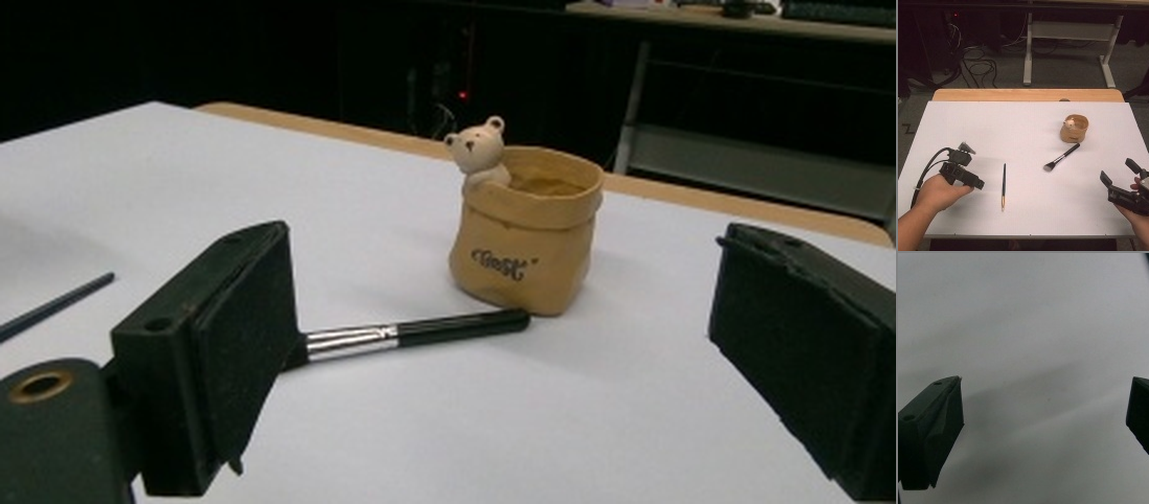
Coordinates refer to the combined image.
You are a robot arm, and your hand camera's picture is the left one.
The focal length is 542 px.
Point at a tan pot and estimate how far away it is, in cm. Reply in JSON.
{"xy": [524, 242], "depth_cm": 28.6}
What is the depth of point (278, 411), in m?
0.248
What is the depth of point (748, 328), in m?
0.088
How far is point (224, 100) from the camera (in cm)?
155.3
